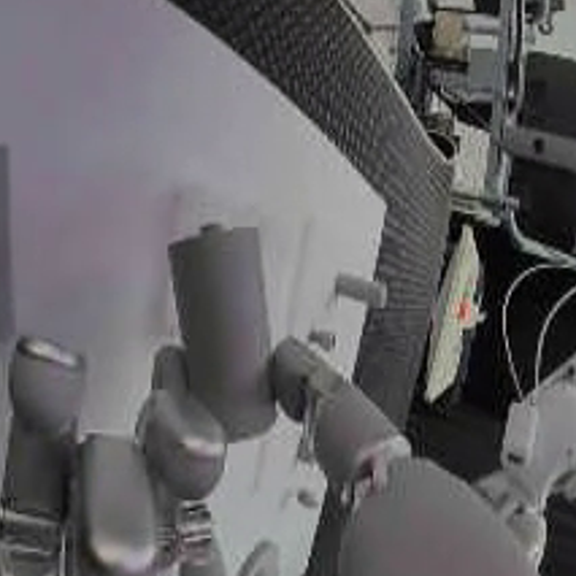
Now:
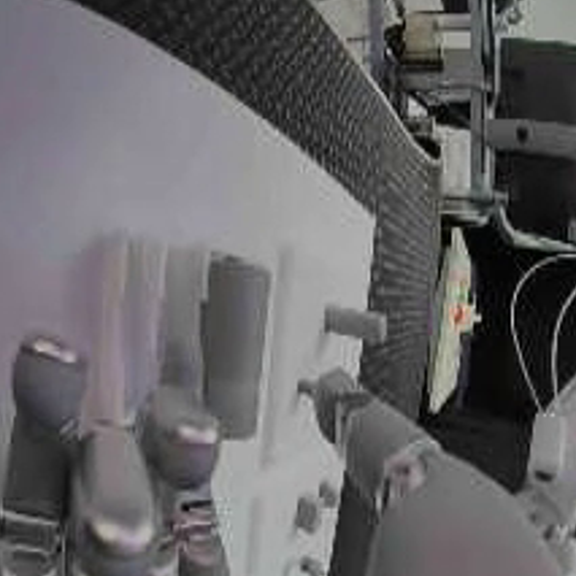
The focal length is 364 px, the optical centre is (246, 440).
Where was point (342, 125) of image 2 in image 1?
[363, 119]
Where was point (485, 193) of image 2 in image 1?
[498, 196]
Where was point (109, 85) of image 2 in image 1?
[189, 70]
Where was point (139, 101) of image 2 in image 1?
[209, 86]
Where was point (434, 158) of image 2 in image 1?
[446, 156]
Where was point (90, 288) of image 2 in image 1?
[164, 223]
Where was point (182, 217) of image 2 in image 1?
[233, 181]
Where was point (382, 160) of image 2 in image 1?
[397, 153]
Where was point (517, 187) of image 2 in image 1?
[529, 196]
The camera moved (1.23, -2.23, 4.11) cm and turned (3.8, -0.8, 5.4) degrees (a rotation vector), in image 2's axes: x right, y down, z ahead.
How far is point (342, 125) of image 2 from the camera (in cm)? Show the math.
In image 1: (363, 119)
Lens distortion: too large to triangulate
Depth ≈ 23.4 cm
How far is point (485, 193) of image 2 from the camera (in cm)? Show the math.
In image 1: (498, 196)
Lens distortion: too large to triangulate
Depth ≈ 81.7 cm
